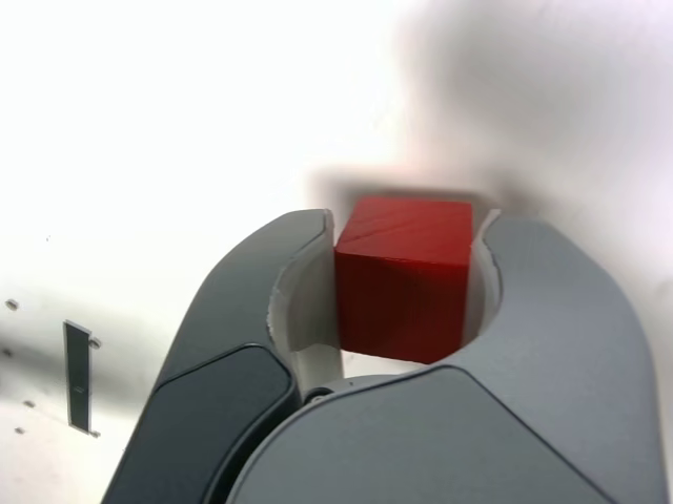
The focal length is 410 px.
Between the surface at (462, 97) and the surface at (522, 293), the more distant from the lens is the surface at (462, 97).
The surface at (333, 485) sits 5 centimeters from the camera.
Between the surface at (79, 51) and the surface at (468, 39), the nearer to the camera turns out to be the surface at (468, 39).
The surface at (175, 284) sits 23 centimeters from the camera.
The surface at (48, 239) appears at a camera distance of 24 centimeters.
